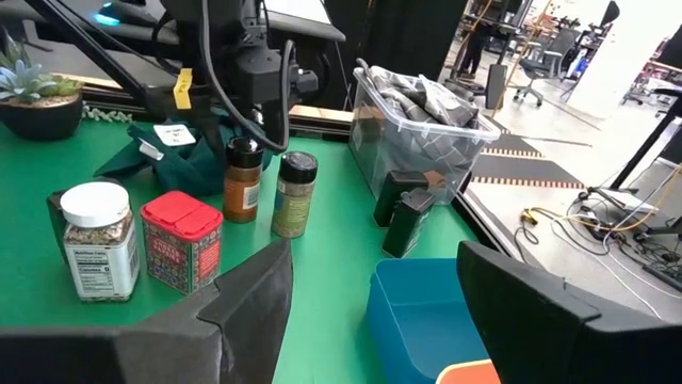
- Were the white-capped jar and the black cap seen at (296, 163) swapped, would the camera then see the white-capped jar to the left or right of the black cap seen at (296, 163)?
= right
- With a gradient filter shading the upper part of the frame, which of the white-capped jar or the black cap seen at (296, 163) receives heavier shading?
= the black cap
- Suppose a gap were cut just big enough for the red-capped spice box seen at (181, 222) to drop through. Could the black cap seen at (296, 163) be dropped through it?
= yes
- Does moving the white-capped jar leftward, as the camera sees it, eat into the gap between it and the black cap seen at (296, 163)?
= no
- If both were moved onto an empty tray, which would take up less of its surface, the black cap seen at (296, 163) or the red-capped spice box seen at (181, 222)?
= the black cap
